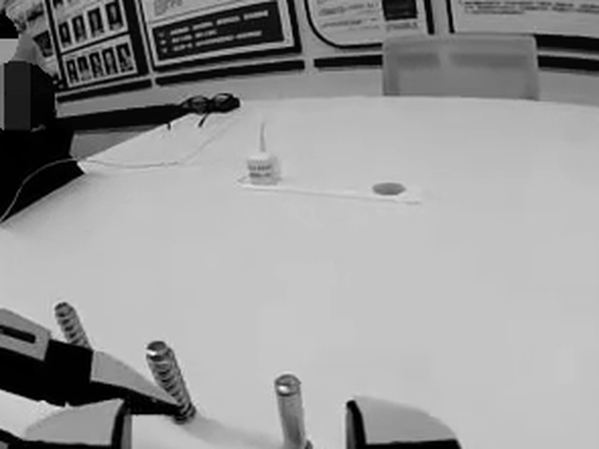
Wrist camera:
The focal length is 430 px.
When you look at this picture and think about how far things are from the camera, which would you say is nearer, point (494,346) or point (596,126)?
It looks like point (494,346) is nearer.

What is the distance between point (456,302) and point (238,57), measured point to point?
About 248.5 cm, straight-line.

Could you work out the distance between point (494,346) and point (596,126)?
They're about 65.7 cm apart.

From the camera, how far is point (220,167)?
Depth: 67.1 cm.

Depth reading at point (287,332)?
Around 30.3 cm.

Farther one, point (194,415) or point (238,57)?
Looks like point (238,57).

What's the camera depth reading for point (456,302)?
Close to 30.9 cm.

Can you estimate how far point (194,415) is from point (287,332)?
My estimate is 9.4 cm.

